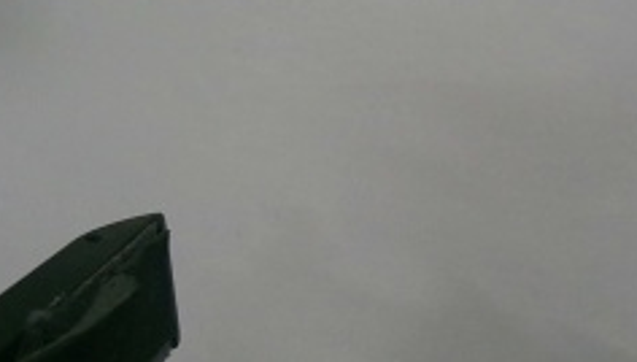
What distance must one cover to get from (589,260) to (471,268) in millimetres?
29

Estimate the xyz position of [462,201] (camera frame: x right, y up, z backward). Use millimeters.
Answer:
(40, -6, -157)

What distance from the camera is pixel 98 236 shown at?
0.09 m

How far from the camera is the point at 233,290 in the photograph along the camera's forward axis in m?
0.16

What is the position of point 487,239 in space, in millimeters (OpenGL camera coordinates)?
(44, -15, -148)

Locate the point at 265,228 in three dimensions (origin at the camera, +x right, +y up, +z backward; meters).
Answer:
(-0.014, -0.014, -0.171)

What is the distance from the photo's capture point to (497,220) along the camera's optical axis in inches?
5.90

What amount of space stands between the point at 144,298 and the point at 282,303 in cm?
7.5

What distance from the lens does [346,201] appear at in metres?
0.17

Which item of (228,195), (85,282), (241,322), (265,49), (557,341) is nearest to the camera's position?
(85,282)

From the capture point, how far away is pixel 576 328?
12.8 centimetres

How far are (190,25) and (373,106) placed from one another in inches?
3.64

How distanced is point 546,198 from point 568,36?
0.06 m

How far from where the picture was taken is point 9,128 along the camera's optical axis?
232 millimetres

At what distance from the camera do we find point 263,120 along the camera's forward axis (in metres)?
0.20

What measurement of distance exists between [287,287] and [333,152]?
0.04m

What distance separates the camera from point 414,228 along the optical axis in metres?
0.16

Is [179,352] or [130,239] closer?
[130,239]

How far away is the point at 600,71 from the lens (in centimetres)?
16.7

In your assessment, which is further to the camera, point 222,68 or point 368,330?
point 222,68

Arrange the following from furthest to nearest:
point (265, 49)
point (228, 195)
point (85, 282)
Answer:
point (265, 49), point (228, 195), point (85, 282)

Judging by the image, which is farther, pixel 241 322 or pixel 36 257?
pixel 36 257
